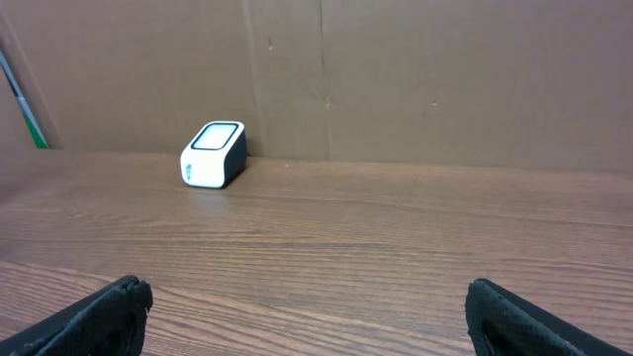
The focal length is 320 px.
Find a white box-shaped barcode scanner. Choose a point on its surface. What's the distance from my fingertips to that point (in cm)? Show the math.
Where the fingertips would meet: pixel (312, 294), depth ≈ 9.5 cm
White box-shaped barcode scanner: pixel (214, 156), depth ≈ 55.3 cm
Ahead = object depth − fingertip depth = 55.3 − 9.5 = 45.8 cm
Right of the fingertips ≈ -17.1 cm
Down from the fingertips ≈ -6.9 cm
Total distance = √(ahead² + right² + down²) = √(45.8² + (-17.1)² + (-6.9)²) = 49.4 cm
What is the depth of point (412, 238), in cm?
40.7
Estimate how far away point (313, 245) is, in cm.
40.8
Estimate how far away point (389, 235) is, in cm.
41.7
